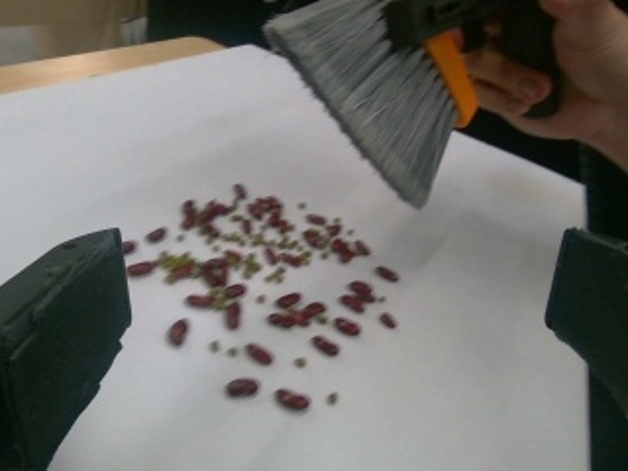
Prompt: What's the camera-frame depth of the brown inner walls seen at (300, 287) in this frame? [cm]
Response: The camera can't see the brown inner walls from here.

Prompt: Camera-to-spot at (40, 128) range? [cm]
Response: 33.4 cm or so.

